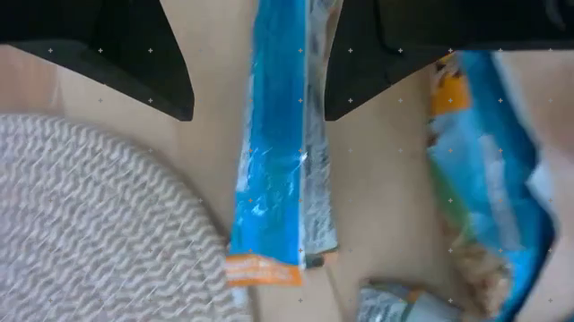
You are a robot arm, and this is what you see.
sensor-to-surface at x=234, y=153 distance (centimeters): 11.6
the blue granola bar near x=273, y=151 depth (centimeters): 9.3
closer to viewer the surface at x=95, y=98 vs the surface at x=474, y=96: surface at x=474, y=96
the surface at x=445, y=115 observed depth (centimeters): 10.2
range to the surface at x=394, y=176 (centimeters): 11.4
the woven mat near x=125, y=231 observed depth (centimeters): 10.5
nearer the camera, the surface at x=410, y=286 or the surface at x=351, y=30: surface at x=351, y=30
